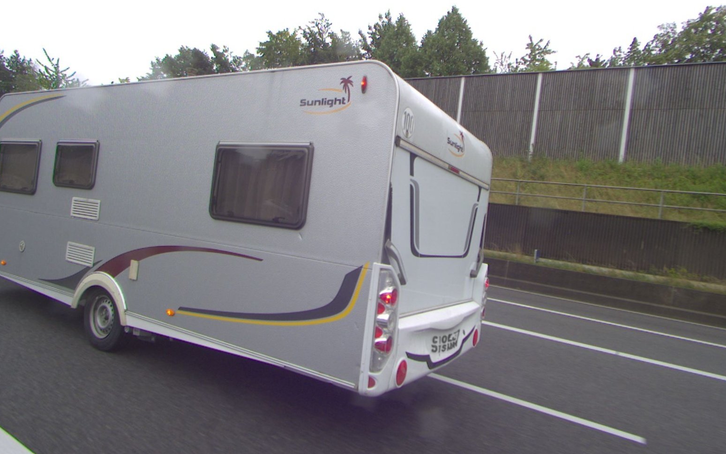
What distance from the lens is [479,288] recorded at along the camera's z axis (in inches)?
99.8

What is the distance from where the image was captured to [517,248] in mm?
2435

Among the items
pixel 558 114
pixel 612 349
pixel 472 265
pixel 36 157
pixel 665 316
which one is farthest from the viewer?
pixel 665 316

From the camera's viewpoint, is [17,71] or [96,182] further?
[17,71]

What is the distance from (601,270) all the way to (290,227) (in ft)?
50.8

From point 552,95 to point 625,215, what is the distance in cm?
1558

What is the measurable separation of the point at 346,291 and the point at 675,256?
15937 millimetres

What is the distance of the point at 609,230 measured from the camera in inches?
633

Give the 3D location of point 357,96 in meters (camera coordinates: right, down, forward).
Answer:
(-0.03, -0.82, 3.01)

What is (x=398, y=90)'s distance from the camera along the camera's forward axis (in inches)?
113

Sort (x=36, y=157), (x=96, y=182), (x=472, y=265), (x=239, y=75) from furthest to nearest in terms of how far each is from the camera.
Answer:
(x=36, y=157), (x=96, y=182), (x=239, y=75), (x=472, y=265)

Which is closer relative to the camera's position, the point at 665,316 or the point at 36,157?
the point at 36,157

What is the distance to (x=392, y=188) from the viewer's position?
2969 millimetres

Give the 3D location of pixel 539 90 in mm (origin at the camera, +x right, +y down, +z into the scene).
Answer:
(933, -692, 2424)

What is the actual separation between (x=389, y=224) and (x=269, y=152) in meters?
1.07

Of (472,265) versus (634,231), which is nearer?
(472,265)

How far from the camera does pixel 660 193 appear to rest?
17.6 meters

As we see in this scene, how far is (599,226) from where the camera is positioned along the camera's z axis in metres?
16.3

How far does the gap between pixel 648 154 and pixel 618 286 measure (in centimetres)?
861

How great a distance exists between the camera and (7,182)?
6.46 m

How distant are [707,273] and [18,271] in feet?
57.5

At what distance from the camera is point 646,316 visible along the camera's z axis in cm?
1314

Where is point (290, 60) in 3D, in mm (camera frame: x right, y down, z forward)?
(-530, -1175, 3386)
